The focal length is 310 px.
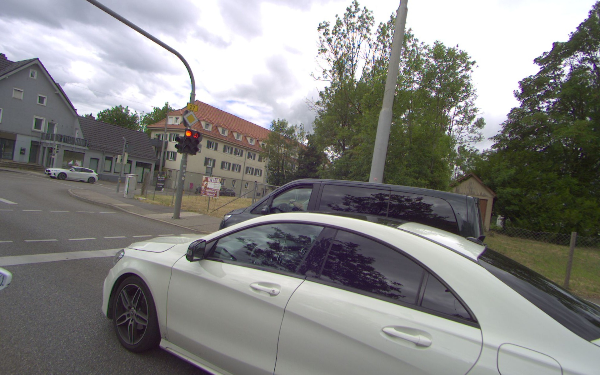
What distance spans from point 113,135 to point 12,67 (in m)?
11.6

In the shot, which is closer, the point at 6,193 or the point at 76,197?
the point at 6,193

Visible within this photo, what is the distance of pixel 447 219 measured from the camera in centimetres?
404

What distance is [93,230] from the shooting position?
7.66 meters

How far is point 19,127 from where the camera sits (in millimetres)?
34219

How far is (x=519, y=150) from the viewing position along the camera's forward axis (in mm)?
21542

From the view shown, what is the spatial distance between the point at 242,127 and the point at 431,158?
54915 millimetres

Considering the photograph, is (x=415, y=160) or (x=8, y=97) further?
(x=8, y=97)

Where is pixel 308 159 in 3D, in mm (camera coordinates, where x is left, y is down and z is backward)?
(-1044, -5321, -46608)

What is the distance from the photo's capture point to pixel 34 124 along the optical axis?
3550cm

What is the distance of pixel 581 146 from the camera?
1898cm

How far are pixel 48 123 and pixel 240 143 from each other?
94.0ft

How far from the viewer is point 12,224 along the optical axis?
7.06 m

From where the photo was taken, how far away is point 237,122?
62442mm

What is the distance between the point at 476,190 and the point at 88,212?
73.6 feet

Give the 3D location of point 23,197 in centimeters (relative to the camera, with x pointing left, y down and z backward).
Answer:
(1079, 8, -1197)

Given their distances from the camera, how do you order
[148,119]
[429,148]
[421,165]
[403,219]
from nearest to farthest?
[403,219] < [429,148] < [421,165] < [148,119]

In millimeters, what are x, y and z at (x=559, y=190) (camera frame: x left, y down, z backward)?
(-16064, -319, -19203)

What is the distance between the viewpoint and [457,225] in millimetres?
3849

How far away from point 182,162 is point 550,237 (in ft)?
150

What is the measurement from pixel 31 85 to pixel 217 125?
25523mm

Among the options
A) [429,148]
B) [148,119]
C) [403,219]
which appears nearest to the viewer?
[403,219]

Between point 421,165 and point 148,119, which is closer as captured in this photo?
point 421,165
